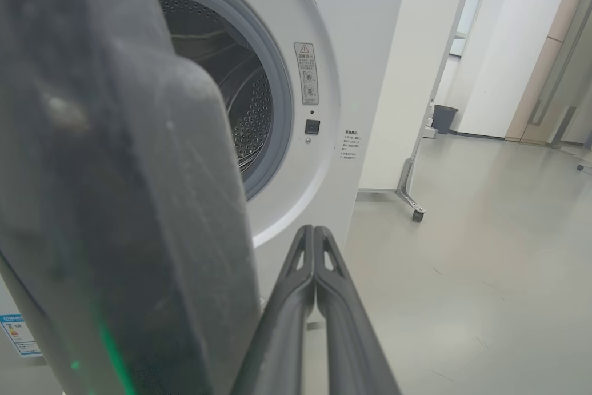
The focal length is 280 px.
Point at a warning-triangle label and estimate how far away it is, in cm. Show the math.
Location: (306, 72)
Edge pixels: (303, 43), (312, 104)
Span in pixels = √((312 - 303)² + (104 - 43)²) = 62 px
Actual span ≈ 7.8 cm
Distance from the camera = focal length × actual span / span in pixels = 280 × 7.8 / 62 = 35.2 cm
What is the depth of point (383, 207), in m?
1.325
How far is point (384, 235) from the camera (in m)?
1.103
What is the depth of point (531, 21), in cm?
241.3
